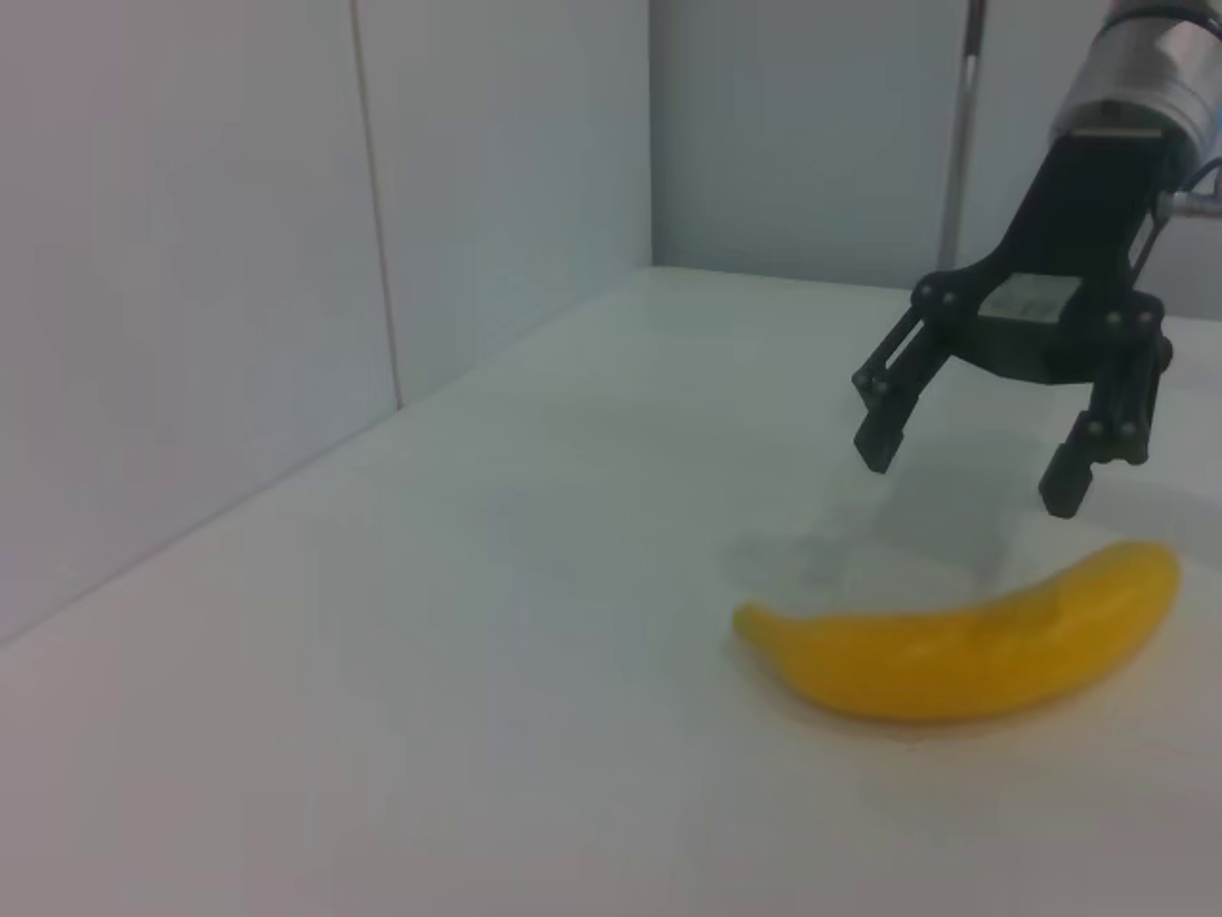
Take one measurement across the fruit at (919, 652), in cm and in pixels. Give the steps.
Real size ≈ 15.4 cm
Edges: (778, 675), (1168, 612)
Size in the image = √((1168 - 778)² + (675 - 612)²) = 395 px
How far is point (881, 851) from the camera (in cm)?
35.6
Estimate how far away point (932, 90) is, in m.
0.865
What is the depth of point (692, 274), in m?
0.957
